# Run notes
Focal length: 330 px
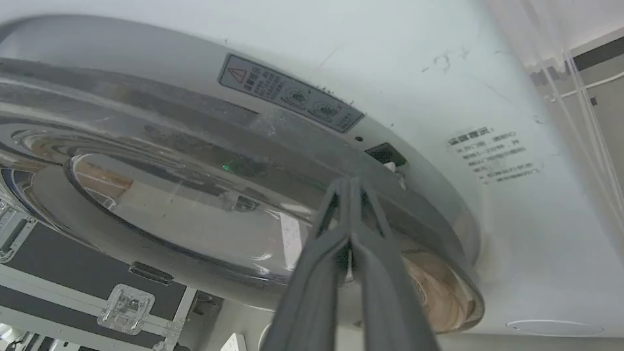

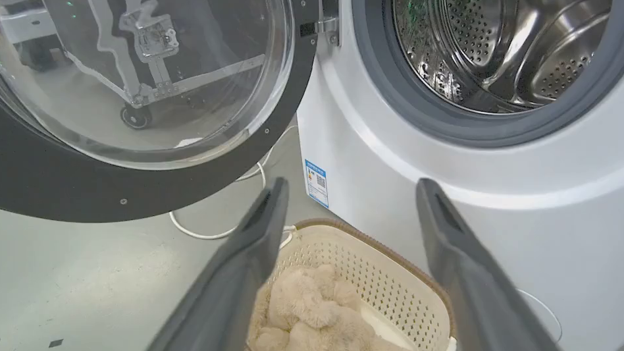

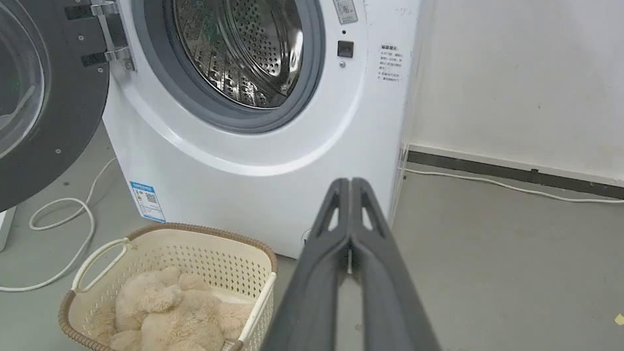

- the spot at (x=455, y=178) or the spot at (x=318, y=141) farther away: The spot at (x=455, y=178).
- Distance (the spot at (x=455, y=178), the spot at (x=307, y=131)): 657 mm.
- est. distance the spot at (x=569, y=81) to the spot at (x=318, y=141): 728 mm.
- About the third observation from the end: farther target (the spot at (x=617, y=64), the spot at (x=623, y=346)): The spot at (x=617, y=64).
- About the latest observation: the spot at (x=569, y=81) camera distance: 773 mm.
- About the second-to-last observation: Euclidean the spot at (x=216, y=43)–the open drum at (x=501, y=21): 568 mm.
